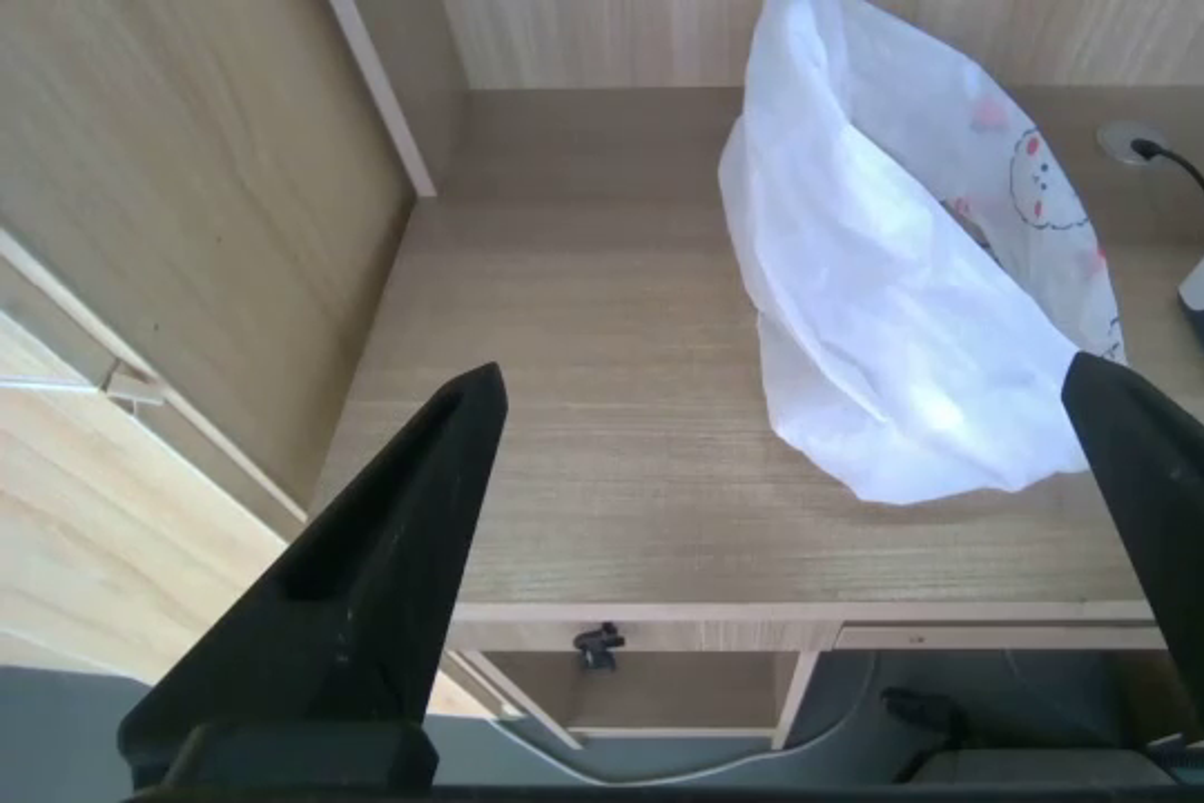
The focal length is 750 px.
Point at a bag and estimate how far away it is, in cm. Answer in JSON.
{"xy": [915, 291], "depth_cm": 38.3}
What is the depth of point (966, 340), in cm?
38.2
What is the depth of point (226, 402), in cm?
40.6
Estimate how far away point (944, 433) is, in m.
0.387
